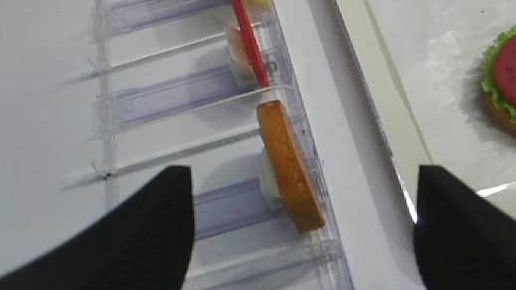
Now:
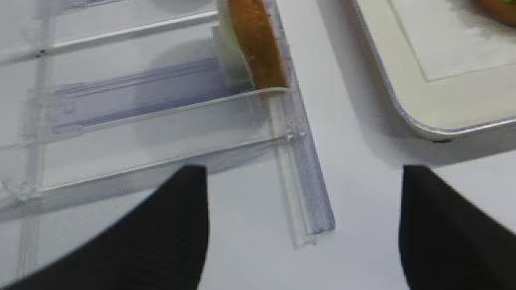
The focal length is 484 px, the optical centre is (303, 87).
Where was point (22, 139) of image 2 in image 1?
hidden
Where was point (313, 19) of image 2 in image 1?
[342, 132]
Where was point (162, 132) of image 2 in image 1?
[219, 253]
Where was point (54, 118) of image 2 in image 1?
hidden
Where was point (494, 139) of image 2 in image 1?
hidden
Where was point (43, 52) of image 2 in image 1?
[108, 176]
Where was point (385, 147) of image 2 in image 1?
[412, 268]
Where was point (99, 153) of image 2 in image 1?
hidden
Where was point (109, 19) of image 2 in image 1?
[162, 136]
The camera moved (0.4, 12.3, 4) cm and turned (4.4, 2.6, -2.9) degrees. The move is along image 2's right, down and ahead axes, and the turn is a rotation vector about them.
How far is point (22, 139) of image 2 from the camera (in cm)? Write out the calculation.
Same point in image 1: hidden, so can't triangulate
Depth by eye ≈ 32.6 cm
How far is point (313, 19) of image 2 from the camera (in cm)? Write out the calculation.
Same point in image 1: (342, 132)
Lens distortion: small
With the camera's turn undone = (342, 132) rotated by (-4.4, -2.6, 2.9) degrees = (317, 171)
Shift in y = 171 - 19 = 152 px
Pixels from centre = 171 - 87 = 84 px
Depth = (focal length × move down - pixels from centre × move ahead) / shift = (484 × 12.3 - 84 × 4) / 152 = (5953.2 - 336) / 152 = 5617.2 / 152 = 37.0 cm
